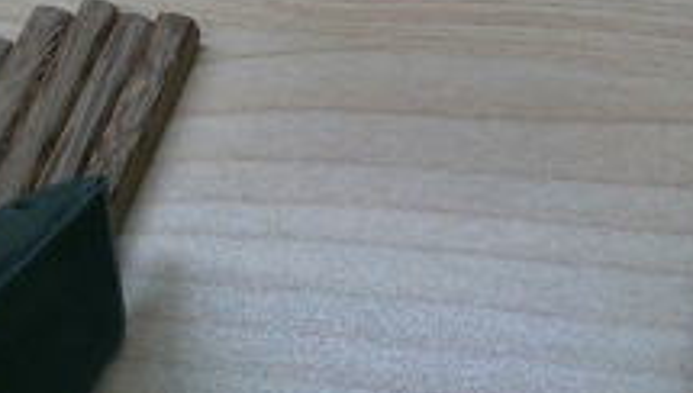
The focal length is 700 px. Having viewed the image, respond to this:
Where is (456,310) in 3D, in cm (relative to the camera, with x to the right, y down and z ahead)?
(1.6, 1.6, 9.9)

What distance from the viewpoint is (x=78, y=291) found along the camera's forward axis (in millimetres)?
77

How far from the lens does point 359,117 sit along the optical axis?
4.45 inches

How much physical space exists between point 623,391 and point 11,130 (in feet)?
0.317

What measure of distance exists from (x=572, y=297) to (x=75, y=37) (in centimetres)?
8.8

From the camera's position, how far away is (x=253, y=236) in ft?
0.346

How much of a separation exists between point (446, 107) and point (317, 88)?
2.1 cm

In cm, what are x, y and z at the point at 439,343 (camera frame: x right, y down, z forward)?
(1.3, 2.0, 9.8)

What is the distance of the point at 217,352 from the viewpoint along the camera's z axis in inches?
3.89

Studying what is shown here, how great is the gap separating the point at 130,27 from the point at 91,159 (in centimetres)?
2.4

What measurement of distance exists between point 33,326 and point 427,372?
0.050 meters

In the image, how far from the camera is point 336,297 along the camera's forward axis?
0.101 m

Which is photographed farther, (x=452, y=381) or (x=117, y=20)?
(x=117, y=20)

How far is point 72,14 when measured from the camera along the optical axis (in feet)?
0.387

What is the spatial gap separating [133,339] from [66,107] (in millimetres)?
38

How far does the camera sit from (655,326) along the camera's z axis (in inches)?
3.80

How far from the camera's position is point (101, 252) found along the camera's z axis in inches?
3.18

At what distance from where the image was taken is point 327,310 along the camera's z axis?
0.100 m

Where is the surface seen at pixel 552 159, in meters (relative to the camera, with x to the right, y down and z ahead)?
(0.032, -0.006, 0.108)
